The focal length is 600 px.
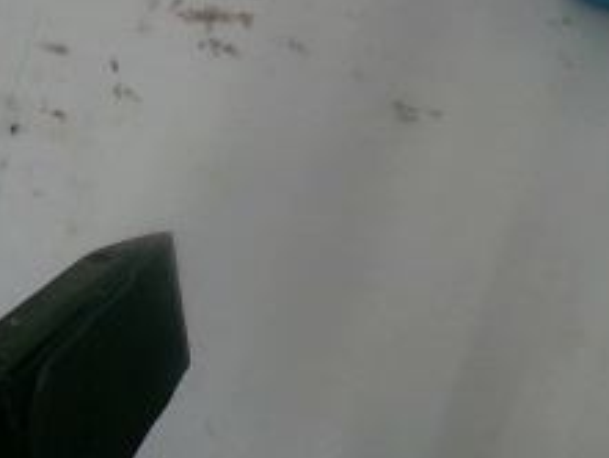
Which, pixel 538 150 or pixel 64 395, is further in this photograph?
pixel 538 150

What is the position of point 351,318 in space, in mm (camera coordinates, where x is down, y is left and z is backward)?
(29, -16, -193)

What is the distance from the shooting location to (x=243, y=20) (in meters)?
0.21

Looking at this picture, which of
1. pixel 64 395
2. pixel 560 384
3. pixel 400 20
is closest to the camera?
pixel 64 395

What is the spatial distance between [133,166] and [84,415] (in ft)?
0.50

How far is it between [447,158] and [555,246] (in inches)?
1.76

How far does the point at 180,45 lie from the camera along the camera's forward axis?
0.22 metres

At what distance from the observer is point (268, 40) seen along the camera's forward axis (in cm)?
21.0

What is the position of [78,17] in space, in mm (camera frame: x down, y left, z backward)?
(-74, 78, -226)

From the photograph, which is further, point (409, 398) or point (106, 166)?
point (106, 166)

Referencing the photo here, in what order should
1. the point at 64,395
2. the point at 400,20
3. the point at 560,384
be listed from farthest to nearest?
the point at 400,20 > the point at 560,384 > the point at 64,395

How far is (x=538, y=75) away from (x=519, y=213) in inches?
1.82

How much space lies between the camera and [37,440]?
2.57 inches

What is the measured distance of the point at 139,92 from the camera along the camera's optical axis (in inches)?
8.58

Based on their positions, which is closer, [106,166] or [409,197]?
[409,197]

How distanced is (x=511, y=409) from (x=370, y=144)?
0.10 meters

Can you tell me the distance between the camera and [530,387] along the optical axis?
17.8cm

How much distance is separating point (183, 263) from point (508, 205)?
109 mm

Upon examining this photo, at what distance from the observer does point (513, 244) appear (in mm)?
184

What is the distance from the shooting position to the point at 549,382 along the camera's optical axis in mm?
177

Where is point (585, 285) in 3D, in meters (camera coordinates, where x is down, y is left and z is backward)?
(0.018, -0.089, -0.178)

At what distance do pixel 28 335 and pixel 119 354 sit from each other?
0.01m

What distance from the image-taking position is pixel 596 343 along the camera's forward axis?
6.89 inches
